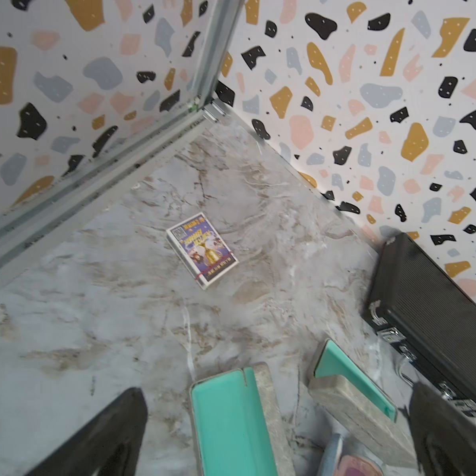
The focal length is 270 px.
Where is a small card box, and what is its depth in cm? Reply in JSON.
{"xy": [202, 248], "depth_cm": 36.3}
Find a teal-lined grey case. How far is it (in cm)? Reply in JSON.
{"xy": [234, 421], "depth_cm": 31.2}
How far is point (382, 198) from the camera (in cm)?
55.2
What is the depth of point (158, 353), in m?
0.30
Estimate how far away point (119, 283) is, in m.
0.32
